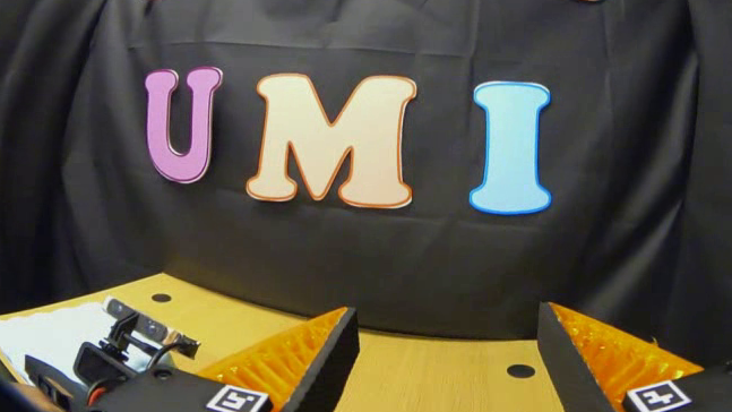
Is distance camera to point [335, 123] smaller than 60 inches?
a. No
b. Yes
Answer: b.
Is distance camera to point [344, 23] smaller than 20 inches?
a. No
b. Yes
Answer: a.
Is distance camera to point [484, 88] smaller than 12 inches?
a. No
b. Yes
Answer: a.
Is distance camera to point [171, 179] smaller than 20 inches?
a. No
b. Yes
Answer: a.
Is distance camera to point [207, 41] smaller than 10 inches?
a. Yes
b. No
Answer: b.
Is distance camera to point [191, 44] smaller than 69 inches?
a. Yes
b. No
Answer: a.
